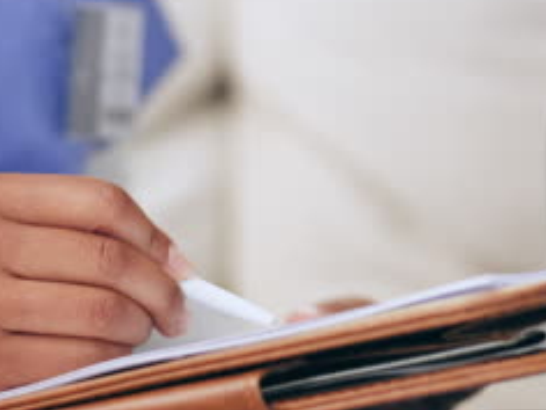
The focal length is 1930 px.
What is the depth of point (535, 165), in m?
1.215
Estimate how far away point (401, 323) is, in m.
0.613
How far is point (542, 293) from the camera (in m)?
0.607
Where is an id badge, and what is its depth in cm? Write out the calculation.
Pixel: (105, 70)
Opposite edges: (98, 140), (114, 3)
Apparent size = sqrt((114 - 98)^2 + (140 - 3)^2) = 138 px
Physical size: about 7.0 cm
Depth = focal length * physical size / apparent size = 1930 * 7.0 / 138 = 97.9 cm
